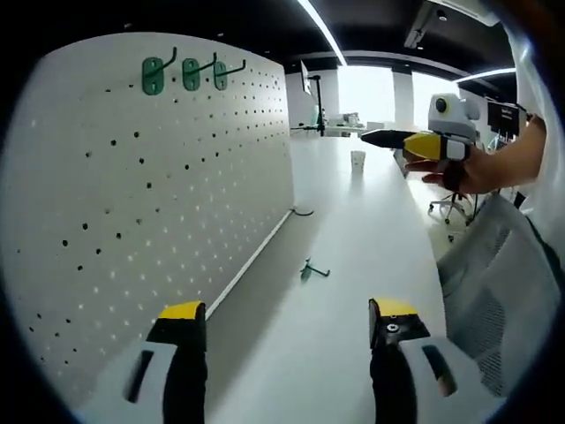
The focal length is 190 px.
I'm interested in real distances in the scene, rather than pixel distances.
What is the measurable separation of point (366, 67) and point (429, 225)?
481.8 centimetres

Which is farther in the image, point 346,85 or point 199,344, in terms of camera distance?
point 346,85

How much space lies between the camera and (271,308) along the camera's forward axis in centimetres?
25.0

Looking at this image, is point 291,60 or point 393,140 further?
point 291,60

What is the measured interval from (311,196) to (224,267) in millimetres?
367

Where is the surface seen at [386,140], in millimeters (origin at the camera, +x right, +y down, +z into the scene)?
(137, -102, 212)

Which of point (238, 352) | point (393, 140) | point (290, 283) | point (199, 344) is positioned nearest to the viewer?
point (199, 344)

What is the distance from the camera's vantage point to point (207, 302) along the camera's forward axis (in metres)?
0.24

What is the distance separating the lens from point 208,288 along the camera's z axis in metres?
0.24

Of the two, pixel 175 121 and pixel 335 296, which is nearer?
pixel 175 121

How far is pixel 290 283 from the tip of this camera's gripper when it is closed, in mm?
175

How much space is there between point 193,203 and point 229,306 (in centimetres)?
16.4

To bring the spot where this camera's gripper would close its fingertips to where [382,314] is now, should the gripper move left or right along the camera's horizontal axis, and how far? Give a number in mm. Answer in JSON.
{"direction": "right", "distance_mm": 55}

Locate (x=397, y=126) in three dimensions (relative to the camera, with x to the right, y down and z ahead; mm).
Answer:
(3166, -2517, 4132)

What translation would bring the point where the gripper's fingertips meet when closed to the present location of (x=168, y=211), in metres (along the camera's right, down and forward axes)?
(-0.120, -0.055, 0.044)

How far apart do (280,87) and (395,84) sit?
18.456 ft

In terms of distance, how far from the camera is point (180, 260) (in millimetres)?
190

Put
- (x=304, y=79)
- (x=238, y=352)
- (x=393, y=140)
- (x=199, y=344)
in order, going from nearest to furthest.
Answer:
(x=199, y=344), (x=238, y=352), (x=393, y=140), (x=304, y=79)

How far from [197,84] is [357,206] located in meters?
0.46

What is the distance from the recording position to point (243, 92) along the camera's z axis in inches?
9.30

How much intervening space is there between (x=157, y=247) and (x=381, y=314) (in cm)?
20.1

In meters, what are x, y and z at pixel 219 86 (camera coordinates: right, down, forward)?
(-0.087, -0.171, 0.191)

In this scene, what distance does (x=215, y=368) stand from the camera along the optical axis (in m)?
0.16

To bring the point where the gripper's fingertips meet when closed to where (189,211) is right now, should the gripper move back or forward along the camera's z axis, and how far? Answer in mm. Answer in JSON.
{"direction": "forward", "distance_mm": 71}

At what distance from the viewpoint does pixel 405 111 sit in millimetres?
3836

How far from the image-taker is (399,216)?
1.384 ft

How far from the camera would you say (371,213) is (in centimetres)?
45.0
